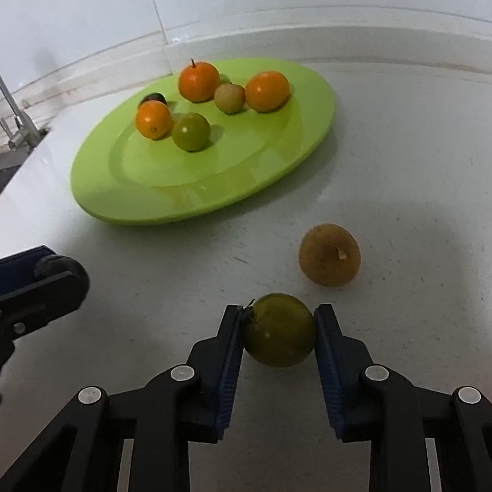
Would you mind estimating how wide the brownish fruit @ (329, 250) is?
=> 0.027 meters
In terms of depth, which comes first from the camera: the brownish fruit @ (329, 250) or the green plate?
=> the brownish fruit
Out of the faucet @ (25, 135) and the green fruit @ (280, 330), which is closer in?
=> the green fruit
